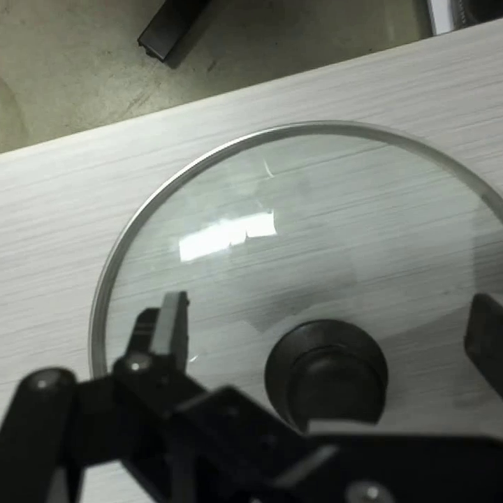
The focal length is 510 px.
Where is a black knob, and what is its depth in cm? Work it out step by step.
Pixel: (332, 377)
Edges: (264, 378), (387, 367)
Apparent size = √((387 - 264)² + (378 - 367)²) = 123 px
Actual size ≈ 5.9 cm
Depth = focal length × actual size / apparent size = 510 × 5.9 / 123 = 24.5 cm
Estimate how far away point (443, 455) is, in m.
0.091
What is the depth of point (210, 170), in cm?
26.6
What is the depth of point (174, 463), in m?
0.099
